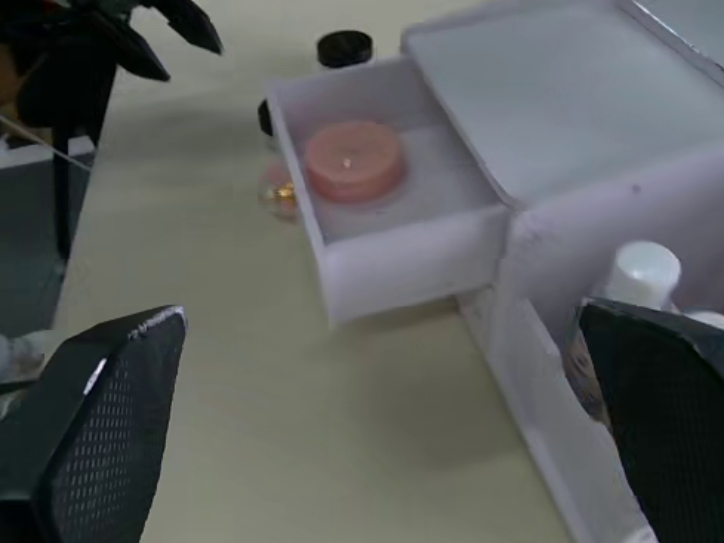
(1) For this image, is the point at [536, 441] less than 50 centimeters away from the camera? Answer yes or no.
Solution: yes
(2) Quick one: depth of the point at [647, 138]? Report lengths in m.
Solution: Approximately 0.273 meters.
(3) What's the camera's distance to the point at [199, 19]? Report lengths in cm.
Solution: Estimated at 46.4 centimeters.
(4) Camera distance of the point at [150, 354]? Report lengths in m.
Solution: 0.082 meters.
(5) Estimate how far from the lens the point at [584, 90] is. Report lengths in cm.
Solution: The point at [584, 90] sits about 30.3 centimeters away.
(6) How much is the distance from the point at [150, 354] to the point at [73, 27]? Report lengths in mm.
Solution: Straight line: 438 millimeters.
